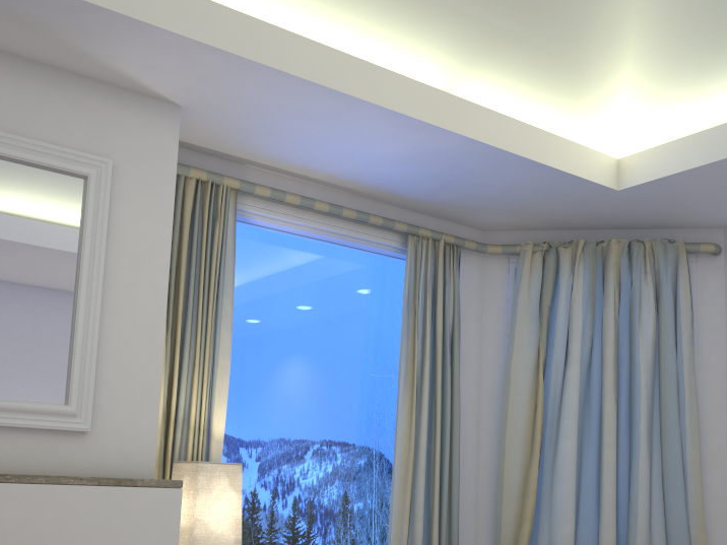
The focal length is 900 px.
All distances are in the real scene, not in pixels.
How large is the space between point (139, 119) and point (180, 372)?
99 centimetres

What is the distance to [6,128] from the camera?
3.03 meters

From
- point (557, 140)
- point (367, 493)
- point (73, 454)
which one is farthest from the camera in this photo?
point (367, 493)

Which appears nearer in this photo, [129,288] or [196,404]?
[129,288]

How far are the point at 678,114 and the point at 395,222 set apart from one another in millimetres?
1351

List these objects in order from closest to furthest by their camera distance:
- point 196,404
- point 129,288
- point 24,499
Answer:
point 24,499 < point 129,288 < point 196,404

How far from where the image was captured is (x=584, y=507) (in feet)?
14.0

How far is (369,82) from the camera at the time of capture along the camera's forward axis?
131 inches

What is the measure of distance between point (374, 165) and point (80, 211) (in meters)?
1.31

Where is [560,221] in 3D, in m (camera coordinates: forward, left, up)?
(4.56, -1.00, 0.26)

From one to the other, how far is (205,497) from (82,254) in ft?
3.13

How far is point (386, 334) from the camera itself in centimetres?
438

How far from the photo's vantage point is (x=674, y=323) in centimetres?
436

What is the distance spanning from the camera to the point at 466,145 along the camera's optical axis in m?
3.65

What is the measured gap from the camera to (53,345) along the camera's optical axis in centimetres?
298

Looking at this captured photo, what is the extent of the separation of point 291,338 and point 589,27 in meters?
1.81

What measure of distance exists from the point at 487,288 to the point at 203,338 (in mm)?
1679

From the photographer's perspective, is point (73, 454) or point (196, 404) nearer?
point (73, 454)

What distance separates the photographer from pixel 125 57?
307 cm

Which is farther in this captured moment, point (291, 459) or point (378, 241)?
point (378, 241)

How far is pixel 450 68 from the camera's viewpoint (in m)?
3.62

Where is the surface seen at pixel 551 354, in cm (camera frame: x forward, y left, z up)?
(449, -95, -41)

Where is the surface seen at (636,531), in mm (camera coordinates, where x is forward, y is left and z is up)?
(4139, -1298, -1229)
